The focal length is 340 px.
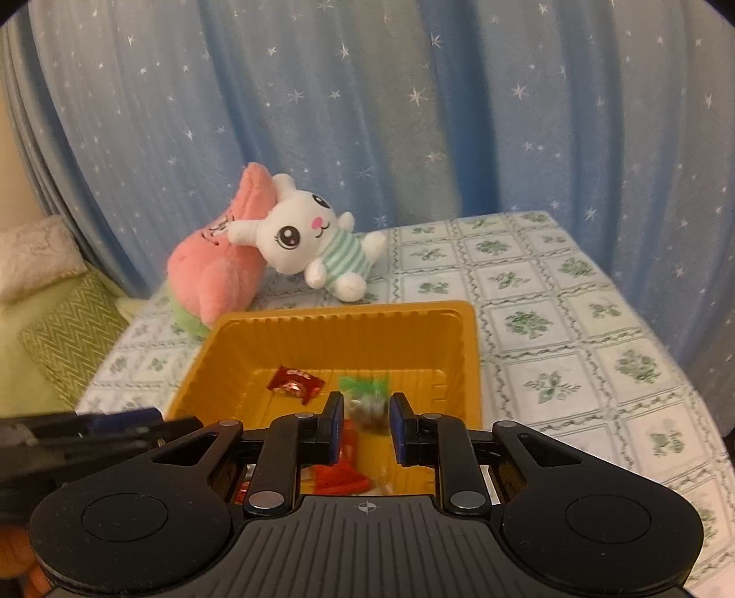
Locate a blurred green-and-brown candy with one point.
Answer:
(364, 398)

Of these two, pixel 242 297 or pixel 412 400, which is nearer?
pixel 412 400

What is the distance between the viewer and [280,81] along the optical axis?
1.740 feet

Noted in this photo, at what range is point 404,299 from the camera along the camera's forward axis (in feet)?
1.402

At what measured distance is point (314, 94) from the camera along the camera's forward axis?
1.805ft

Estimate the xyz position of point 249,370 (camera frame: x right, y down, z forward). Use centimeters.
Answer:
(-13.3, 6.0, 37.0)

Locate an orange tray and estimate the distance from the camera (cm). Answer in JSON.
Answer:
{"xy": [468, 349], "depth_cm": 25.7}

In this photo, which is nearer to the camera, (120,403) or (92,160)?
(120,403)

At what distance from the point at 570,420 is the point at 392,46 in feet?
1.754

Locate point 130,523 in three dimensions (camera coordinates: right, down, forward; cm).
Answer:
(-4.2, 3.6, 4.2)

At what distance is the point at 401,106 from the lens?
46.8 centimetres

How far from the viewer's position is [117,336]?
3.239ft

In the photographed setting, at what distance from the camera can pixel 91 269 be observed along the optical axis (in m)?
0.998

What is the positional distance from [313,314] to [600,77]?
632 mm

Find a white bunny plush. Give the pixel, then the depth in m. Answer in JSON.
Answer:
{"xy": [312, 248], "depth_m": 0.408}

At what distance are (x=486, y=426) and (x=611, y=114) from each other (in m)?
0.594

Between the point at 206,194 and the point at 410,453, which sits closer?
the point at 410,453

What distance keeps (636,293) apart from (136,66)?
1.321 meters

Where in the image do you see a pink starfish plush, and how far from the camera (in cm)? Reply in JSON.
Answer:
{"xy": [220, 275], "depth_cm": 38.0}

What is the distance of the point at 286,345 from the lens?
35.3cm

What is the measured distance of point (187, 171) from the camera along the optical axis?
0.725m
